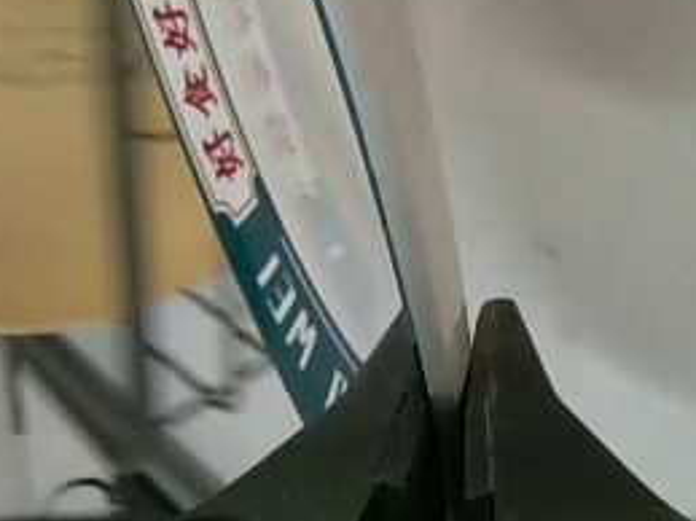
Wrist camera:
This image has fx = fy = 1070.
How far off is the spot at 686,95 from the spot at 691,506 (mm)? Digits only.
116

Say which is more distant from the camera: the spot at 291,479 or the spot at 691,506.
spot at 691,506

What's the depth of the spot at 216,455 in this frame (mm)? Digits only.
589

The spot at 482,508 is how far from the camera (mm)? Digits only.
79

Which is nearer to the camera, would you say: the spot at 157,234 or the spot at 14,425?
spot at 157,234

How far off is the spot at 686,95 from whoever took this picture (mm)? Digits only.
257

